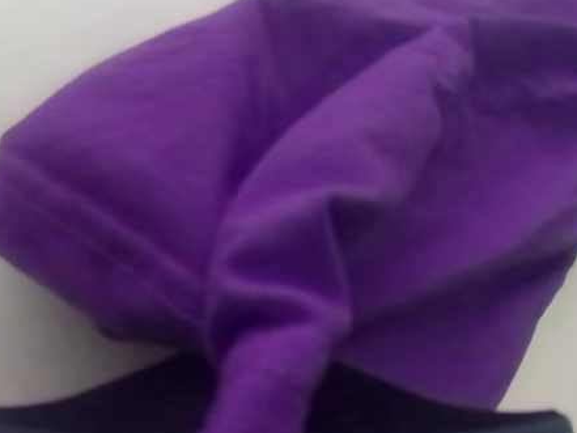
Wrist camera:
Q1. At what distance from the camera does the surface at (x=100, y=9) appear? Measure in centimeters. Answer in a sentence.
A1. In camera coordinates, the surface at (x=100, y=9) has a depth of 13.2 cm.

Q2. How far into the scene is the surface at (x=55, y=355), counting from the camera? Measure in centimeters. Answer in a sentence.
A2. The z-distance from the camera to the surface at (x=55, y=355) is 10.3 cm.

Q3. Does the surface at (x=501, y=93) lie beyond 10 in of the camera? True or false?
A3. false

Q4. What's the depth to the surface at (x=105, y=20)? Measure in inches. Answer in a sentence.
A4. The surface at (x=105, y=20) is at a depth of 5.2 in.

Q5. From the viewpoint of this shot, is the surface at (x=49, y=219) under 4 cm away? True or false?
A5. false

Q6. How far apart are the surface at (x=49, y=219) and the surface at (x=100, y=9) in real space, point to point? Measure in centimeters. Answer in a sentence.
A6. Measured in 3D, the distance from the surface at (x=49, y=219) to the surface at (x=100, y=9) is 8.1 cm.

